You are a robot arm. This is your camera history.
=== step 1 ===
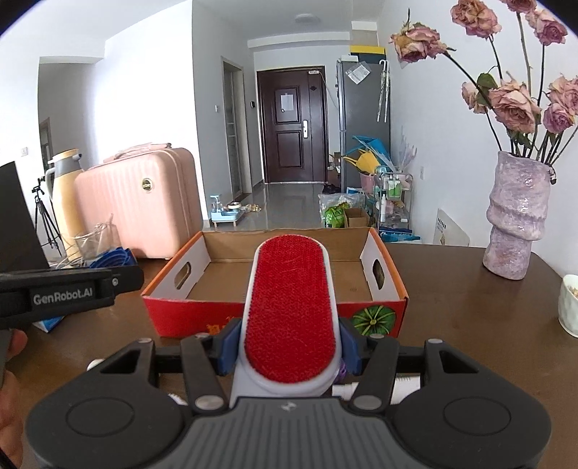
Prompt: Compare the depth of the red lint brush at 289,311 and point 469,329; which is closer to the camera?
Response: The red lint brush at 289,311.

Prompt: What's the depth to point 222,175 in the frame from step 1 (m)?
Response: 3.19 m.

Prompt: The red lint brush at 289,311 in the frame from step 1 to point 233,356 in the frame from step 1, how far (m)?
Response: 0.04 m.

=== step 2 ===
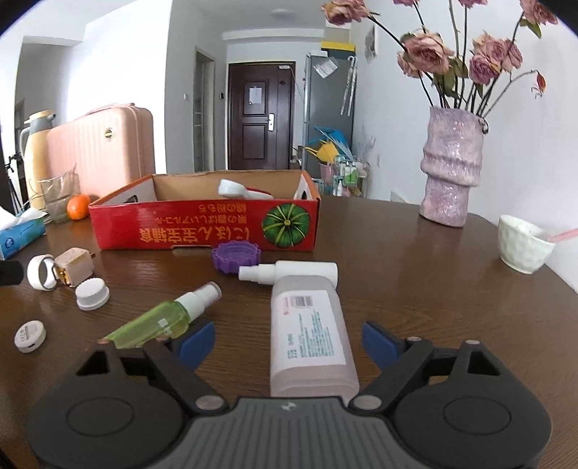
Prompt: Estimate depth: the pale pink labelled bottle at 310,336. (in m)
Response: 0.13 m.

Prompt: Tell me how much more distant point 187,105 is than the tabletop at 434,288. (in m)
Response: 2.50 m.

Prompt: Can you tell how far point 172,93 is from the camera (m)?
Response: 2.32 m.

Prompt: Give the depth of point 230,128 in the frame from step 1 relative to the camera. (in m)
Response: 3.39 m.

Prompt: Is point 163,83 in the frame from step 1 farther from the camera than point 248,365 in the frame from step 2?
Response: Yes.

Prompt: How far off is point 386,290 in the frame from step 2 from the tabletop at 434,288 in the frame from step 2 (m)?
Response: 0.06 m.

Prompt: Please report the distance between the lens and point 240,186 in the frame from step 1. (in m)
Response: 3.94 m.

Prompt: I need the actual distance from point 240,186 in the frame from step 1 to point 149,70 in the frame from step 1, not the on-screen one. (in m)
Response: 2.23 m.

